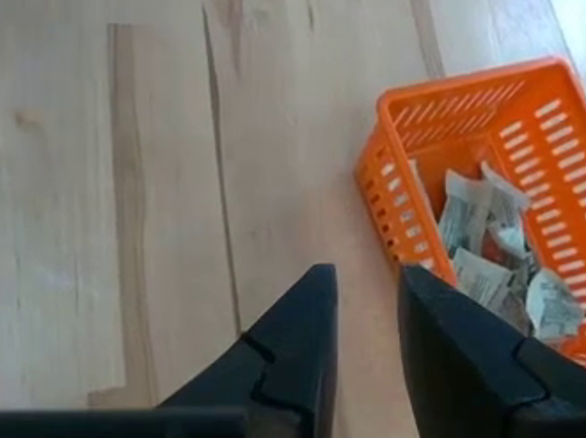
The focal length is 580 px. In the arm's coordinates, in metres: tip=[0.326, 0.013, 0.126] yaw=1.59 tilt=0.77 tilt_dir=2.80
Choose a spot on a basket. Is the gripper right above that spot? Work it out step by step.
Basket: pixel (503, 117)
Where the gripper would land: (240, 355)
Error right in the image ≈ 0.130 m
Error up in the image ≈ 0.123 m
Image right, in the arm's axes = (cos(yaw), sin(yaw)) = (cos(1.59), sin(1.59)) = (-0.019, 1.000)
Image up, in the arm's axes = (-sin(yaw), cos(yaw)) = (-1.000, -0.019)
Move = error right × image right + error up × image up = 0.130 × (-0.019, 1.000) + 0.123 × (-1.000, -0.019) = (-0.125, 0.128) m
Target = tip + move = (0.326, 0.013) + (-0.125, 0.128) = (0.201, 0.141) m
Length of the move = √((-0.125)² + 0.128²) = 0.179 m
Lined up (within 0.02 m)? 0.179 ≥ 0.02, so no
